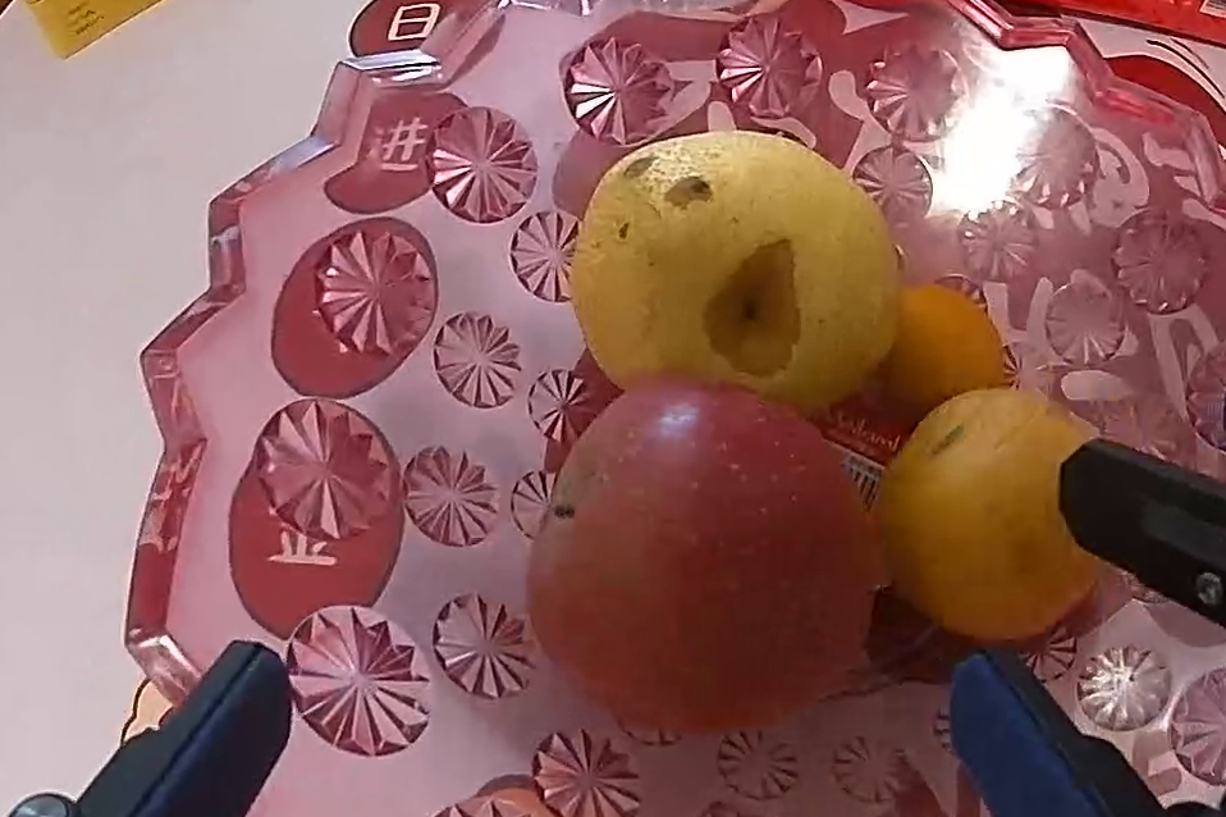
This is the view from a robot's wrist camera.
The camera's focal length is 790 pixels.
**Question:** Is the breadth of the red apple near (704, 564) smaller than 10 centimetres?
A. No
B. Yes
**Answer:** B

